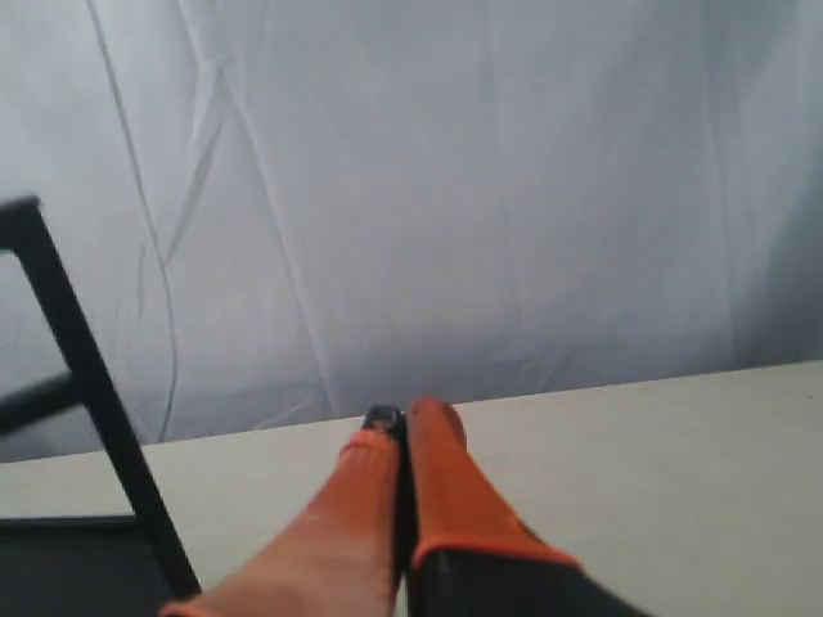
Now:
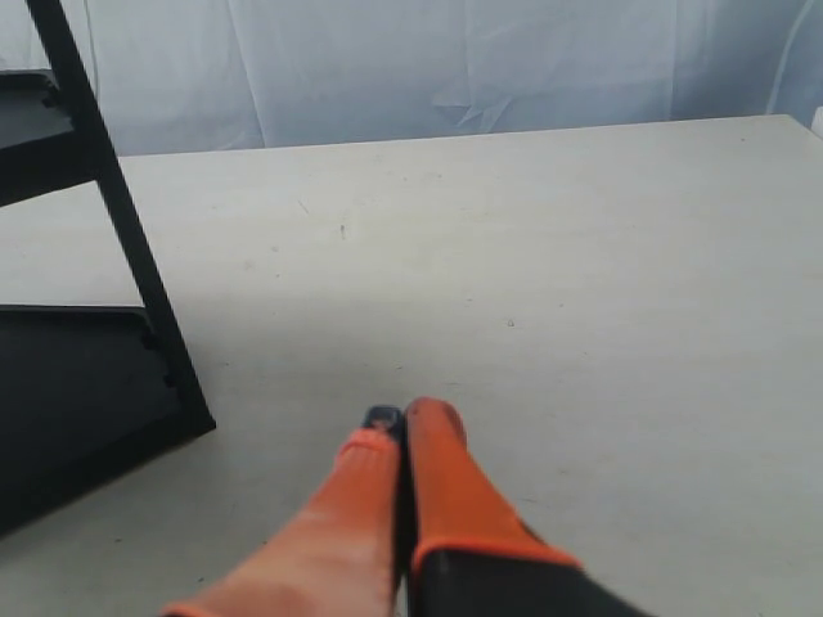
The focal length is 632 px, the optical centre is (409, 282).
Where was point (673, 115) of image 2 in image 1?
[733, 364]
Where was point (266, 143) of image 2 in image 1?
[333, 409]
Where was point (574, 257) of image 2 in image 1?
[666, 597]
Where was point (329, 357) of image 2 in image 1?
out of view
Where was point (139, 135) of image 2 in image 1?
[213, 403]
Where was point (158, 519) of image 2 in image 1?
out of view
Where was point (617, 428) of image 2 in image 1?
out of view
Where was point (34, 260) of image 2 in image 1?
hidden
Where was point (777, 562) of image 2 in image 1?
out of view
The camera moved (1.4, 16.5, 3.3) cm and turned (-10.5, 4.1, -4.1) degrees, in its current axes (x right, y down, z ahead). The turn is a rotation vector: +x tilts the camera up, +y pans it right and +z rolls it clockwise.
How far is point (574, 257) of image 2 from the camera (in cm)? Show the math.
In image 1: (666, 597)
Lens distortion: small
Without the rotation = (666, 597) rotated by (10.5, -4.1, 4.1) degrees = (582, 472)
Disparity in y = 472 - 257 = 215 px
Pixels from centre = 472 - 282 = 190 px
Depth = (focal length × move down - pixels from centre × move ahead) / disparity = (632 × 16.5 - 190 × 3.3) / 215 = (10428 - 627) / 215 = 9801 / 215 = 45.6 cm
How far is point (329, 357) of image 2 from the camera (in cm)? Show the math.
In image 1: out of view, so can't triangulate
Estimated depth ≈ 39.2 cm
